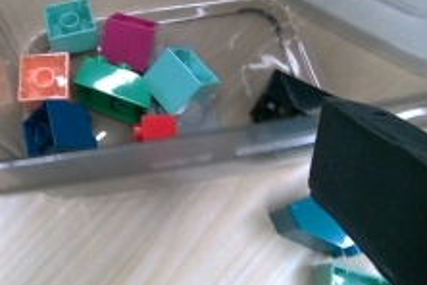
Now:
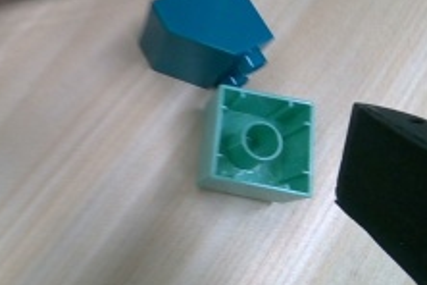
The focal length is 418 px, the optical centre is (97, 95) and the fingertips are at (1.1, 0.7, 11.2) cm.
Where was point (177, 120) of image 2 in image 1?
[297, 272]
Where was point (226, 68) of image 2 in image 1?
[334, 249]
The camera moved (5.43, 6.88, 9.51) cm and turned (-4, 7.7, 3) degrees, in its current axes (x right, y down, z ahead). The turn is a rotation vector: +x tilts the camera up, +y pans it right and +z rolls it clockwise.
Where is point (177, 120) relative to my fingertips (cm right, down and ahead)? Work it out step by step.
Match in image 1: (297, 272)
Lens distortion: small
Without the rotation = (297, 272) rotated by (4, -7.7, -3) degrees = (235, 222)
Shift in y = 222 - 120 = 102 px
Pixels from centre = 222 - 95 = 127 px
Depth = (focal length * move down - pixels from centre * move ahead) / shift = (418 * 6.88 - 127 * 9.51) / 102 = (2875.84 - 1207.77) / 102 = 1668.07 / 102 = 16.4 cm
Right of the camera = (x - centre x) * depth / focal length = (177 - 97) * 16.4 / 418 = 3.1 cm
Down from the camera = (y - centre y) * depth / focal length = (120 - 95) * 16.4 / 418 = 1.0 cm
Offset = (right, down, depth) - fingertips = (3.1, 1.0, 16.4) - (1.1, 0.7, 11.2) = (2.0, 0.3, 5.2) cm
Would closing now pinch that exact spot? no
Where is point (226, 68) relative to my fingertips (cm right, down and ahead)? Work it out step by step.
Match in image 1: (334, 249)
Lens distortion: small
Without the rotation = (334, 249) rotated by (4, -7.7, -3) degrees = (267, 198)
Shift in y = 198 - 68 = 130 px
Pixels from centre = 198 - 95 = 103 px
Depth = (focal length * move down - pixels from centre * move ahead) / shift = (418 * 6.88 - 103 * 9.51) / 130 = (2875.84 - 979.53) / 130 = 1896.31 / 130 = 14.6 cm
Right of the camera = (x - centre x) * depth / focal length = (226 - 97) * 14.6 / 418 = 4.5 cm
Down from the camera = (y - centre y) * depth / focal length = (68 - 95) * 14.6 / 418 = -0.9 cm
Offset = (right, down, depth) - fingertips = (4.5, -0.9, 14.6) - (1.1, 0.7, 11.2) = (3.4, -1.6, 3.4) cm
Would closing now pinch that exact spot? no
